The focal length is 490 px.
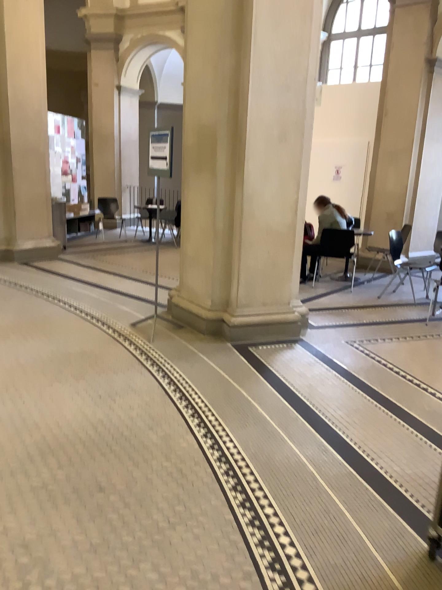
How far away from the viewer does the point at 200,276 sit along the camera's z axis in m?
4.69

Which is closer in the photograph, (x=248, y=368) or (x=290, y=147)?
(x=248, y=368)

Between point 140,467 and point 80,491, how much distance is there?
0.32 meters

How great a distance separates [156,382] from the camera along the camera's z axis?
3547 millimetres

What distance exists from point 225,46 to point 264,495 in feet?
11.5

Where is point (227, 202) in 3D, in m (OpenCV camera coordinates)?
(0.05, -0.80, 4.38)

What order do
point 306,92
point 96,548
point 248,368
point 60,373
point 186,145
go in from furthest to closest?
point 186,145 > point 306,92 > point 248,368 > point 60,373 > point 96,548

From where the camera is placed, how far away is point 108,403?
3186 millimetres

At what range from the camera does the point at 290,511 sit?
2246 mm

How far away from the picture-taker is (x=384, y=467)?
2.61 metres

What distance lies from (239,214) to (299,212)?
637mm

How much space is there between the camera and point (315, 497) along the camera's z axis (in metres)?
2.35

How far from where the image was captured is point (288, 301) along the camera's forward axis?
14.9 ft

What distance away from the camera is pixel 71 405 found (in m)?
3.14

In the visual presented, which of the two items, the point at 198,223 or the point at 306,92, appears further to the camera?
the point at 198,223

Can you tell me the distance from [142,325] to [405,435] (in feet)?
8.68

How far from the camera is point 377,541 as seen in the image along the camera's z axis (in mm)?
2090

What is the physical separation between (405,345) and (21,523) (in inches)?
137

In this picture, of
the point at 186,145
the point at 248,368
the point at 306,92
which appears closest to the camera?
the point at 248,368

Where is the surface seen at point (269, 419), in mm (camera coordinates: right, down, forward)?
(298, 792, 3088)

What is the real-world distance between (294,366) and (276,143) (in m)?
1.87

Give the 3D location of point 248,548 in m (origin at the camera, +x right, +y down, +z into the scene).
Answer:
(0.11, 1.04, 2.01)
